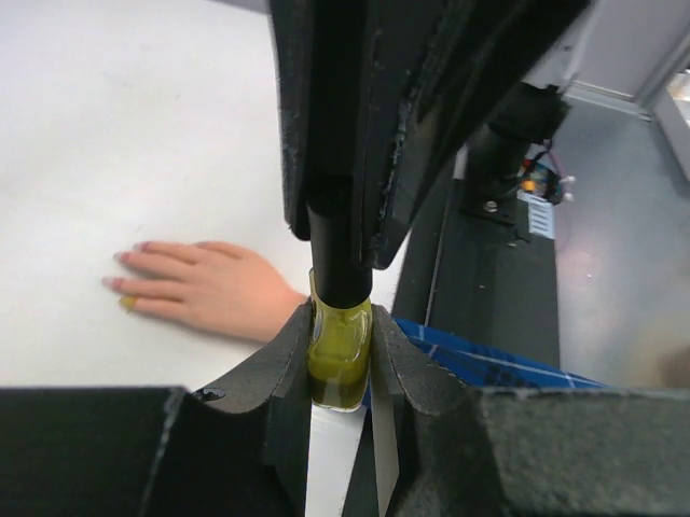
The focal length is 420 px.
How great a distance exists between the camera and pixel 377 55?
0.209ft

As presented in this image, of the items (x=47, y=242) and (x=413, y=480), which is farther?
(x=47, y=242)

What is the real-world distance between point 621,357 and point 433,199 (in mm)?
257

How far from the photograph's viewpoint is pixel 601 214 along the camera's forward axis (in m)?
0.537

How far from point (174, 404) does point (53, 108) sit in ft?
2.062

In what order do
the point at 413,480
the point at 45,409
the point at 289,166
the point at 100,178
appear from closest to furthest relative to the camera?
the point at 45,409, the point at 413,480, the point at 289,166, the point at 100,178

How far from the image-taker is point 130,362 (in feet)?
1.139

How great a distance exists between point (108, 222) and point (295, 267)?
0.197 m

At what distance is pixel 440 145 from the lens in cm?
7.7

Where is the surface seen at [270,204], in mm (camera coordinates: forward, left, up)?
(471, 86, 68)

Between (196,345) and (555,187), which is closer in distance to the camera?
(196,345)

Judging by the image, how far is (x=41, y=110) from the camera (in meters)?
0.513

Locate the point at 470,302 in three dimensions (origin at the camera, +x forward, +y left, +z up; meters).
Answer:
(0.426, -0.124, -0.037)

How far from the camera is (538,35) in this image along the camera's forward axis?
67mm

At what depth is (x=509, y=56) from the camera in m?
0.069

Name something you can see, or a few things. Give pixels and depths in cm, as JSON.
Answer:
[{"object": "yellow polish bottle", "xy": [339, 350], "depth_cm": 11.8}]

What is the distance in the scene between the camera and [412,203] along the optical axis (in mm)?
86

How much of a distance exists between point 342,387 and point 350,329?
1.8 centimetres
